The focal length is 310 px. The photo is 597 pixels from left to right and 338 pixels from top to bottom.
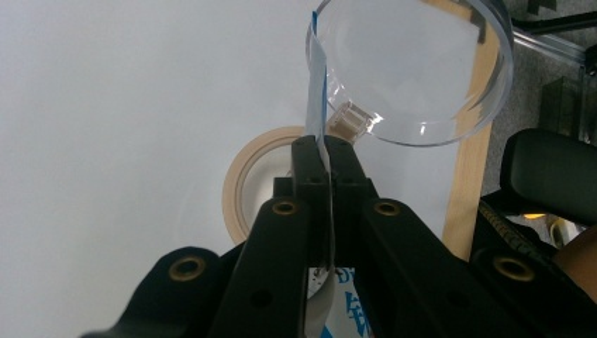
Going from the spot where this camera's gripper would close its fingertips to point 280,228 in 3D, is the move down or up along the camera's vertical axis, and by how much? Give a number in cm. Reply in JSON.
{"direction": "down", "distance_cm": 1.8}

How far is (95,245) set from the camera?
8.74 inches

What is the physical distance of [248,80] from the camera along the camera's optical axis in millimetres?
267

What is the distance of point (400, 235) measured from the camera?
0.224 feet

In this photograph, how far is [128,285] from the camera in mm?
221

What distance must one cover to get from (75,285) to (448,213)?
12.12 inches

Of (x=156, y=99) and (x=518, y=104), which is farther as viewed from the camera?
(x=518, y=104)

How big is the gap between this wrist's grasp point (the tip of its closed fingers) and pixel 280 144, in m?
0.059

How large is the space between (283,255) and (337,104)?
113mm

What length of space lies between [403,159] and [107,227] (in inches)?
9.82

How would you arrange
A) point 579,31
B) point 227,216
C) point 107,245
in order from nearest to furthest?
1. point 227,216
2. point 107,245
3. point 579,31

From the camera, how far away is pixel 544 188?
324 millimetres

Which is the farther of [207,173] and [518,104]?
[518,104]

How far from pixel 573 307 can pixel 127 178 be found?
10.08 inches

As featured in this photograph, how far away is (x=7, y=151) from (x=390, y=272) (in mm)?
285

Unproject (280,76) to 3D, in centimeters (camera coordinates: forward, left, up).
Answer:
(27.3, 1.6, 8.3)

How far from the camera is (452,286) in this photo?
5.4 cm

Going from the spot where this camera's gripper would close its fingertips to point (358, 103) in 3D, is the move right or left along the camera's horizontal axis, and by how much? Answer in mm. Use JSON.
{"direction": "right", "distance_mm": 26}

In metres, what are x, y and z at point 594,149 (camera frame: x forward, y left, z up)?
(0.345, -0.337, 0.022)

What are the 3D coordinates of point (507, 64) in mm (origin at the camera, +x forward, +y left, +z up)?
(98, -67, 34)

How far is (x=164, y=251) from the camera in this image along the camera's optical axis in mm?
229

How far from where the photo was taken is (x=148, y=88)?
250 mm

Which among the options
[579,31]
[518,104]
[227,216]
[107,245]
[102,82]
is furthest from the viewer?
[579,31]

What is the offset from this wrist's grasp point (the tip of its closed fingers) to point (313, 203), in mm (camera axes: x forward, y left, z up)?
(-20, 0, -14)

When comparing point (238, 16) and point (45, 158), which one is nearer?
point (45, 158)

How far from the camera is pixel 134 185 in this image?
235mm

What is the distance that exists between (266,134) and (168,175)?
0.118 meters
